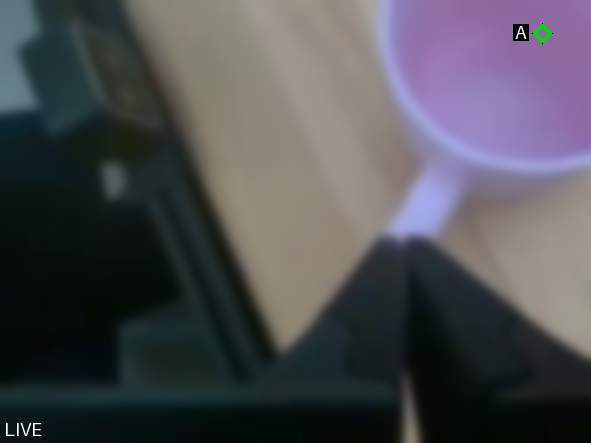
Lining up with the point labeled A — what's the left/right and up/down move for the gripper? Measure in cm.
6.7 right, then 2.5 up
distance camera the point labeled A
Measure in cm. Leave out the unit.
22.7
